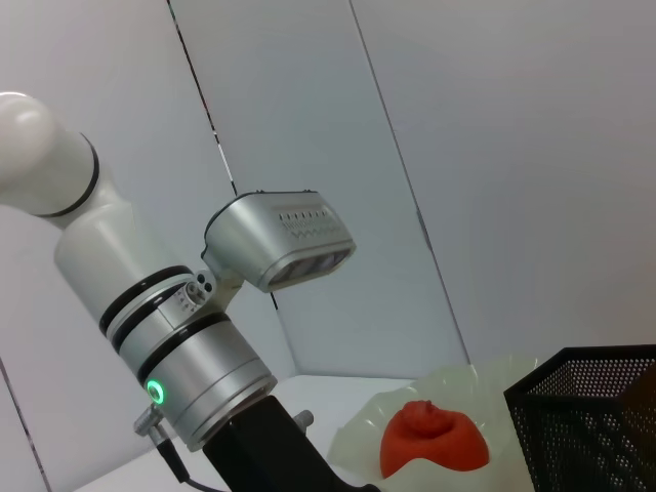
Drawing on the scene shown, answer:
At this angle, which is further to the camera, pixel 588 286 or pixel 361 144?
pixel 361 144

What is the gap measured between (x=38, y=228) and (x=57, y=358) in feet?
0.59

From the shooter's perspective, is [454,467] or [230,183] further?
[230,183]

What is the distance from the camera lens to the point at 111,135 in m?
0.92

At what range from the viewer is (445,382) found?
0.61m

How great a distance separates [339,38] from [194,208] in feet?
1.28

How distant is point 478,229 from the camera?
645 millimetres

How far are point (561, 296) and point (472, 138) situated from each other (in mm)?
175

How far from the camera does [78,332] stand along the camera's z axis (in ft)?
2.86

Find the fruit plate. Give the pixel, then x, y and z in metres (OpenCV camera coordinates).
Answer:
(491, 385), at (0.148, 0.131, 0.590)

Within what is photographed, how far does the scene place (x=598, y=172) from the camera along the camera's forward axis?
0.53m

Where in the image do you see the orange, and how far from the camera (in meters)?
(433, 439), 0.497 meters

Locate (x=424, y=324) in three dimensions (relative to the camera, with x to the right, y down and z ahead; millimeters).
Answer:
(110, 94, 760)

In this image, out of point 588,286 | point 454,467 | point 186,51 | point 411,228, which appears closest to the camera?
point 454,467

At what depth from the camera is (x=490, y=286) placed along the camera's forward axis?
65.6 centimetres

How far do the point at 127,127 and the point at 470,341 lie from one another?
591 millimetres

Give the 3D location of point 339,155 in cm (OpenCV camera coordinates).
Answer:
(0.6, -11.7, 78.3)

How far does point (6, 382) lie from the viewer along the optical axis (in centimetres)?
81.9

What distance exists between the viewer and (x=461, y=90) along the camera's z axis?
0.61 meters
